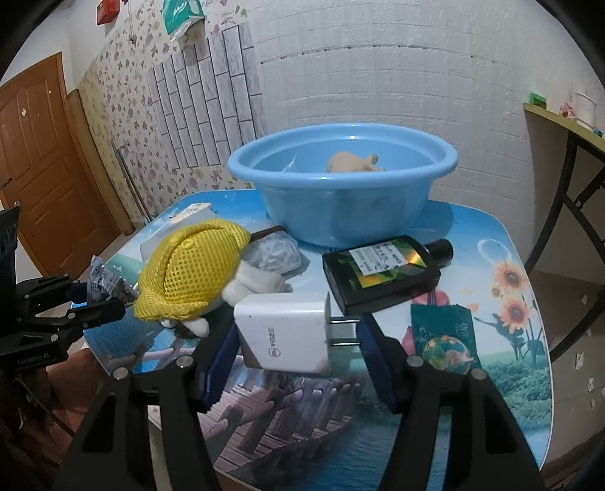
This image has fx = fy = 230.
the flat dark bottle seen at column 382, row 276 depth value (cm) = 16.9
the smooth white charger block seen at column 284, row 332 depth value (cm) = 10.1
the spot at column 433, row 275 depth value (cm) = 16.3
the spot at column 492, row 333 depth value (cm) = 12.9
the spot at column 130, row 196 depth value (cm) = 142.9
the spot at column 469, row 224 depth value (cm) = 23.9
